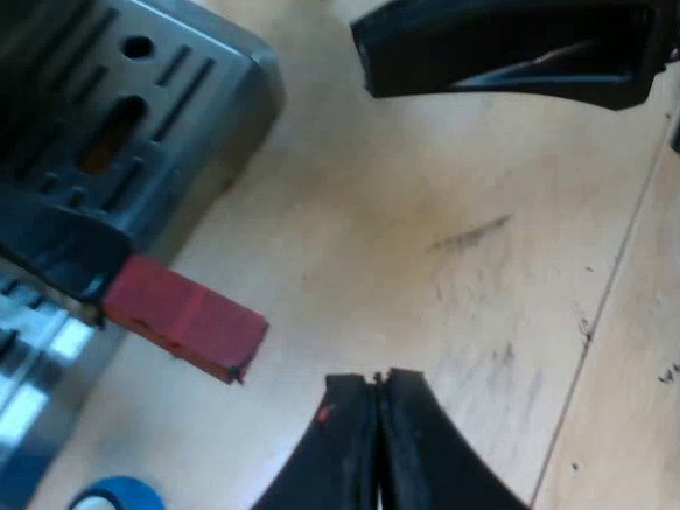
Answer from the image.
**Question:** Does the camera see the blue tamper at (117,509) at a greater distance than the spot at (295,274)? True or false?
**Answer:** False

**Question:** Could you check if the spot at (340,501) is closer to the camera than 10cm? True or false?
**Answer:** True

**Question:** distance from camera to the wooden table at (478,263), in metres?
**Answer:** 0.450m

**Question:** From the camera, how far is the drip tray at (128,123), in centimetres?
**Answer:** 39.7cm

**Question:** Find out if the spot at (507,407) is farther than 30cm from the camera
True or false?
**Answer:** True

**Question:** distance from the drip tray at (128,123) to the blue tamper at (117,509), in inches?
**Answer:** 8.0in

